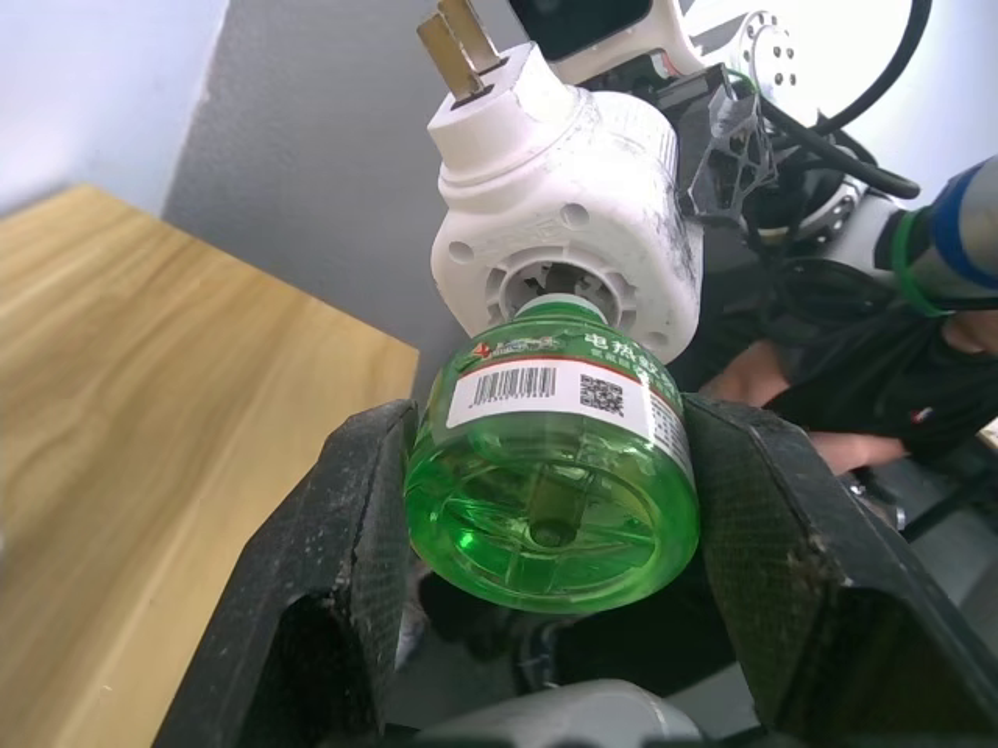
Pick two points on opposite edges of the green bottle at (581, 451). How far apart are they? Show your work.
Physical size ≈ 3.9 cm
Edges: (407, 478), (685, 435)
Apparent size = √((685 − 407)² + (478 − 435)²) = 281 px
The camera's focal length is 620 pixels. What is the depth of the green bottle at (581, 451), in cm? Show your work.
Depth = focal length × physical size ÷ apparent size = 620 × 3.9 ÷ 281 = 8.6 cm
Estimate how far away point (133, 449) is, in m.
0.341
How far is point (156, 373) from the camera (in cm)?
38.4
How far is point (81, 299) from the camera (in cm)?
39.1
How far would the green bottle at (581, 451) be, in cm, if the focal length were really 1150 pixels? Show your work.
Depth = focal length × physical size ÷ apparent size = 1150 × 3.9 ÷ 281 = 16.0 cm
